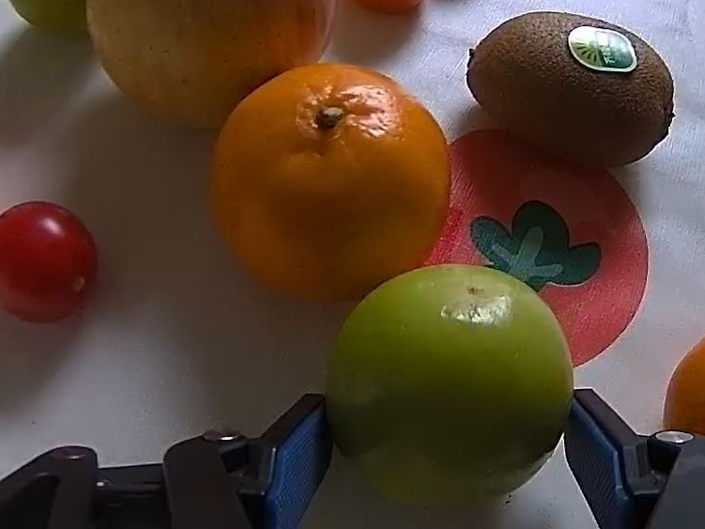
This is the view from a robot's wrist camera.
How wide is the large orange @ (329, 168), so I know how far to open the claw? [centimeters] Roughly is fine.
It measures about 6cm.
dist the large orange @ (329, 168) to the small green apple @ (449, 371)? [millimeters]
About 54mm, straight-line.
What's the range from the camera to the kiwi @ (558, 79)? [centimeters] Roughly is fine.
Estimated at 20cm.
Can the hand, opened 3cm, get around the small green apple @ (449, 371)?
no
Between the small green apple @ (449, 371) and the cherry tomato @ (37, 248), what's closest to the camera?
the small green apple
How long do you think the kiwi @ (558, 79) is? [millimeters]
Approximately 65mm.
